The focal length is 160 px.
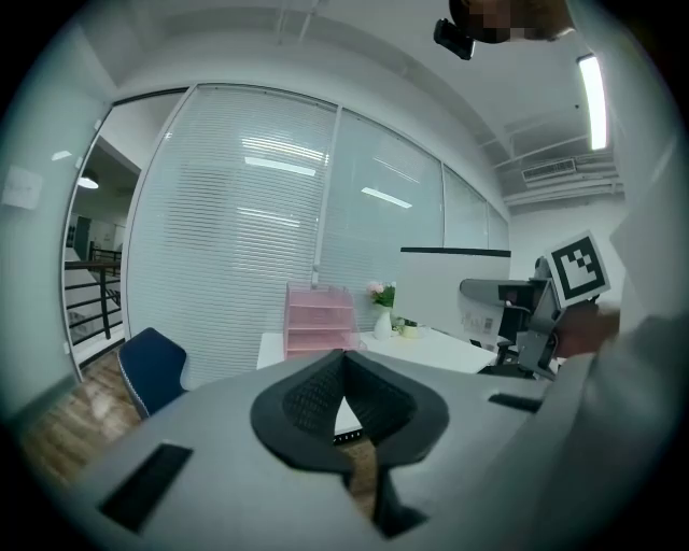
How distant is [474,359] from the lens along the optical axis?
0.64 metres

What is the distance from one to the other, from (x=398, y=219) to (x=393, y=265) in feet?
1.12

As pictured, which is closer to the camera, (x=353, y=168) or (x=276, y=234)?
(x=276, y=234)

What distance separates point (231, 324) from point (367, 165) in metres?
1.30

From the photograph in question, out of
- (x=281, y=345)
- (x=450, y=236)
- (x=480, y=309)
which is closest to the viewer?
(x=480, y=309)

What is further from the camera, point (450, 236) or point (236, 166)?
point (450, 236)

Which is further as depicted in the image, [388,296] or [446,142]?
[446,142]

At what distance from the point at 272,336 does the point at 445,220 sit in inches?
63.70

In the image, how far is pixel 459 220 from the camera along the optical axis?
1415 mm

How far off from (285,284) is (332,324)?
14.76 inches

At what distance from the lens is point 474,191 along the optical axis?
5.198ft

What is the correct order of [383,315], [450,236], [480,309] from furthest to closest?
[450,236]
[383,315]
[480,309]

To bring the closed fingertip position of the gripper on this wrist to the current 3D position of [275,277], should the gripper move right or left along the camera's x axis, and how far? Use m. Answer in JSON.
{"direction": "left", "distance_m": 0.373}

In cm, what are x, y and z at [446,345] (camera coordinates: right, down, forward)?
(60.0, 42.4, 82.0)

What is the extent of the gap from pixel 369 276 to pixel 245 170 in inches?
37.83

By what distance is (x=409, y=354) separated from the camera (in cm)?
72.5

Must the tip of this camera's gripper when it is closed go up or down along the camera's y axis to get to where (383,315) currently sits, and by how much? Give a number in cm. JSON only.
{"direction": "down", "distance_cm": 18.3}

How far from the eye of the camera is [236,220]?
2.398 ft

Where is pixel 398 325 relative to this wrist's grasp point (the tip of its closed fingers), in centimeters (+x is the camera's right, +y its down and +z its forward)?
(32.8, 26.4, 83.7)

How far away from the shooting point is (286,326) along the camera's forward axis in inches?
20.94

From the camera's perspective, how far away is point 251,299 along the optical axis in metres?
0.77

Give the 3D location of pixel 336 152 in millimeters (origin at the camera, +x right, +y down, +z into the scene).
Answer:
(-51, -797, 915)

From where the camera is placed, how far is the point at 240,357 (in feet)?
2.44

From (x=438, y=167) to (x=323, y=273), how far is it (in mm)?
1541

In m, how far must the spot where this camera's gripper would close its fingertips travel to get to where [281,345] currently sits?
0.71

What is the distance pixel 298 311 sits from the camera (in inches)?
22.11

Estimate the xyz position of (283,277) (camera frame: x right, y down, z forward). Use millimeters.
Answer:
(-323, 16, 836)
